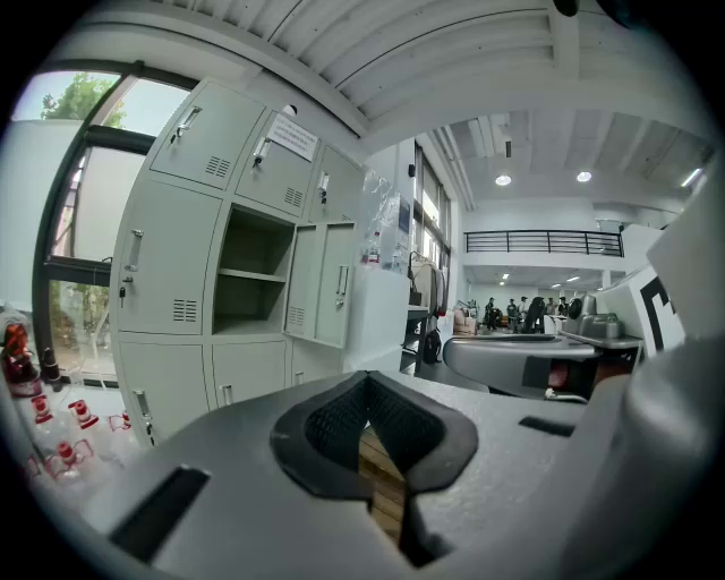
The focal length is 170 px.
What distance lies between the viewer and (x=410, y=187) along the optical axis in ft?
7.534

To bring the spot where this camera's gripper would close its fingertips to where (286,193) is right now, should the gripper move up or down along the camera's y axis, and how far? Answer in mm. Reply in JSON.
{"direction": "up", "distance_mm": 417}

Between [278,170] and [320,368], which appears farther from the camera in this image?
[320,368]

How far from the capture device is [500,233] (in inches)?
199.82

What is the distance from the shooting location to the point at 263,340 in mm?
546

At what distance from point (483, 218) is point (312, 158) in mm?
7124

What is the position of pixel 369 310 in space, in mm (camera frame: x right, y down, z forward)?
(34, 117, 893)

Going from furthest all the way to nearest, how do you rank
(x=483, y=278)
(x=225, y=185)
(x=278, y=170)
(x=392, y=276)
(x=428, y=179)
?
(x=483, y=278)
(x=428, y=179)
(x=392, y=276)
(x=278, y=170)
(x=225, y=185)

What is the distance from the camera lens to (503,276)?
220.22 inches

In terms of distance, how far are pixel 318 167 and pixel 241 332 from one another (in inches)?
29.61

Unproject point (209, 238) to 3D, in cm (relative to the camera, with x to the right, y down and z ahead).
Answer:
(-45.7, -14.9, 39.6)

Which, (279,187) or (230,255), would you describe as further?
(230,255)

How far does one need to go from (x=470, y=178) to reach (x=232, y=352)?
275.66 inches

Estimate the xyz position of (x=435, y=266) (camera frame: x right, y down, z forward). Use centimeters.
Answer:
(110.7, -33.7, 250.3)

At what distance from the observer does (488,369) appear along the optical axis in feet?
0.275

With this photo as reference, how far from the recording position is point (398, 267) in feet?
3.779

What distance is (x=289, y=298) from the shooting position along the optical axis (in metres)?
0.620

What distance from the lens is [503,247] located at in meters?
4.993

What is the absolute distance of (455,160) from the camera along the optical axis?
384.8 cm

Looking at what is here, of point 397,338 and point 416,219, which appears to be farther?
point 416,219

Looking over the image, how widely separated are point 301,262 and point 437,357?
2.222 metres

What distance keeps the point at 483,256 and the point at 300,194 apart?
6.659 metres

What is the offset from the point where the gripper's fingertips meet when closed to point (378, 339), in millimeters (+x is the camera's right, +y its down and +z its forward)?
(82, 242, 862)

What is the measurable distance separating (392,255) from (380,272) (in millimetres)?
260

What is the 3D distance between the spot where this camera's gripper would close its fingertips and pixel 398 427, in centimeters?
4.2

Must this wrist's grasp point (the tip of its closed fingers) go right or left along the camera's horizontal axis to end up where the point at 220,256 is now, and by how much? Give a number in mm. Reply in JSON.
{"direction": "left", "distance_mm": 453}

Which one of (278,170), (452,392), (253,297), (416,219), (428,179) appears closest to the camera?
(452,392)
